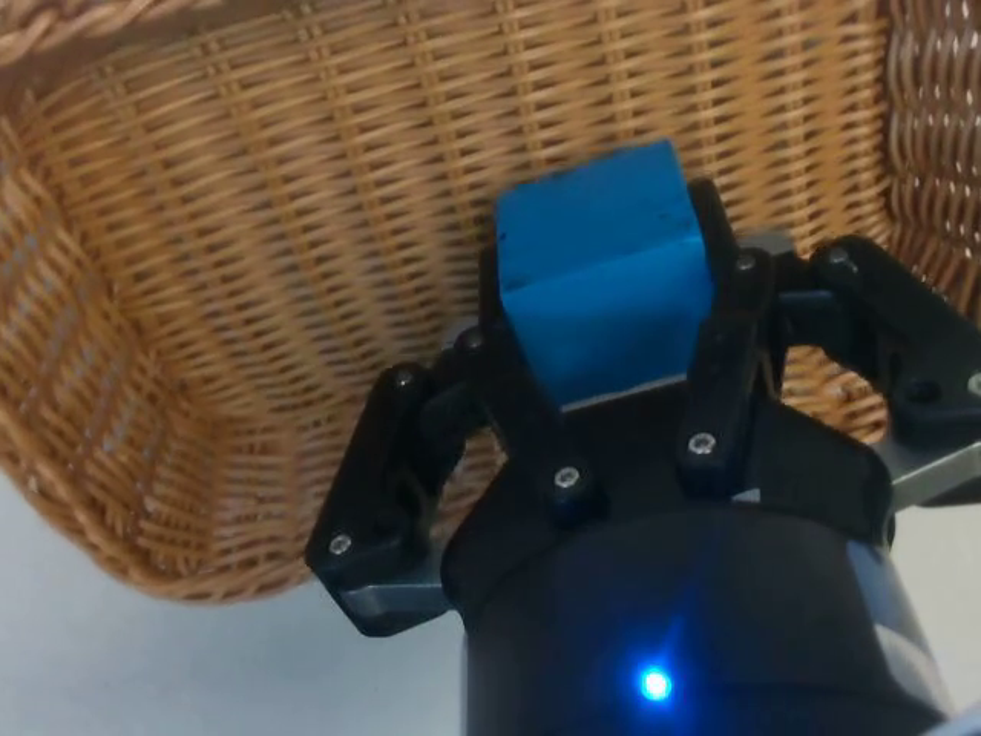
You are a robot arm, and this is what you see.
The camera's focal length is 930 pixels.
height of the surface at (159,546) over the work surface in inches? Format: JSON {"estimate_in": 2.1}
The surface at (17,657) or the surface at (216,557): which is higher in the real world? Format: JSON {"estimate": "surface at (216,557)"}
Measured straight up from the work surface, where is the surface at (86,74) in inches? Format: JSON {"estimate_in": 0.6}
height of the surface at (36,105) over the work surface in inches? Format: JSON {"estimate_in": 0.6}
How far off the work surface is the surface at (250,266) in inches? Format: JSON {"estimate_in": 0.6}
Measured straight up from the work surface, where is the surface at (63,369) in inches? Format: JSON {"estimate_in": 1.7}
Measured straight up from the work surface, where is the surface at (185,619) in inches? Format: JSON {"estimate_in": 0.0}
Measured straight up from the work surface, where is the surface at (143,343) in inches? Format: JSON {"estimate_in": 0.6}
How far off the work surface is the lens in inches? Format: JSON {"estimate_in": 10.6}
